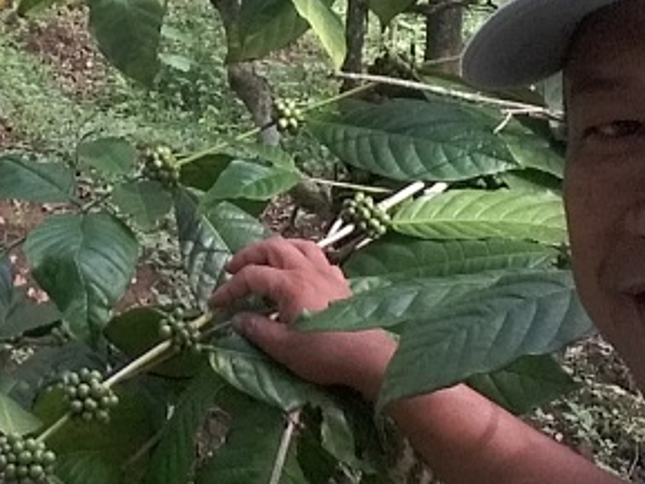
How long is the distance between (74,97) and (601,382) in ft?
7.84

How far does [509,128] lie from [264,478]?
54cm

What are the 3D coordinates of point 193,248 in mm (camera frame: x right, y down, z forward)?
(-129, 7, 1184)

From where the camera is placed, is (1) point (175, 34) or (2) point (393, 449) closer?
(2) point (393, 449)

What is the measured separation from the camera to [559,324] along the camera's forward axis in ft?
3.01

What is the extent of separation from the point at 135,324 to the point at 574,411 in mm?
1927

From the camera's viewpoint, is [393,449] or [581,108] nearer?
[581,108]

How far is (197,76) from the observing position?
399cm

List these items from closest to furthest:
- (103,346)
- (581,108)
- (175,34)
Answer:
1. (581,108)
2. (103,346)
3. (175,34)

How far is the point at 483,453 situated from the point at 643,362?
1.31 feet

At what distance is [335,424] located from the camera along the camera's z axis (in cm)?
113

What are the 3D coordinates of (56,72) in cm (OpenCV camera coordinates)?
(-111, -71, 492)

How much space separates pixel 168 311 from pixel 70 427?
0.14m

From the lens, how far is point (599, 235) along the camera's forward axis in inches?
32.2

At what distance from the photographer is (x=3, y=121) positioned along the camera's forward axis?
4.29 meters

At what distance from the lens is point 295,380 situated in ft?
3.62

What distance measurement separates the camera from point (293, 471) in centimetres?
112

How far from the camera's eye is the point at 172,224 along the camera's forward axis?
1448 millimetres

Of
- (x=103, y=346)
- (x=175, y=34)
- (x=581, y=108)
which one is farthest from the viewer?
(x=175, y=34)

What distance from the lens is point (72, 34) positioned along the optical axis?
546 centimetres

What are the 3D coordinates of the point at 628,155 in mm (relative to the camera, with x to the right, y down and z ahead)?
(180, -54, 788)

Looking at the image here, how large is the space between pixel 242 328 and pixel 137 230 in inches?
5.6
